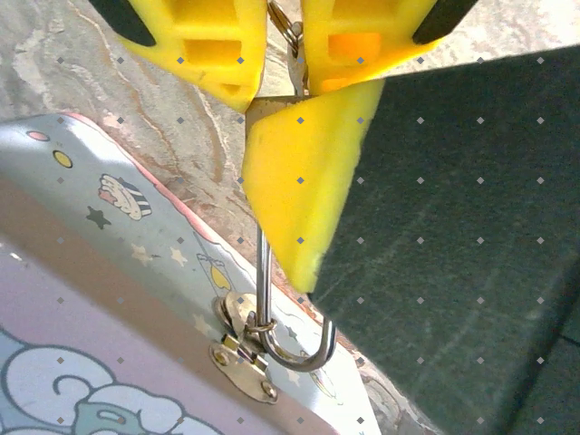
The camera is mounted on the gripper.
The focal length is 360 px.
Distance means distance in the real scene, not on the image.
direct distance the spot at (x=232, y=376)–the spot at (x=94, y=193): 58 millimeters
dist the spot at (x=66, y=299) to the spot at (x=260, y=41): 58 millimeters
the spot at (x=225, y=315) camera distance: 97 millimeters
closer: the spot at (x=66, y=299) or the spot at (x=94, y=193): The spot at (x=66, y=299)
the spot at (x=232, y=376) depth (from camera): 80 millimeters
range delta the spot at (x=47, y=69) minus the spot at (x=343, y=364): -41 millimeters
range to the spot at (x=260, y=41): 63 millimeters
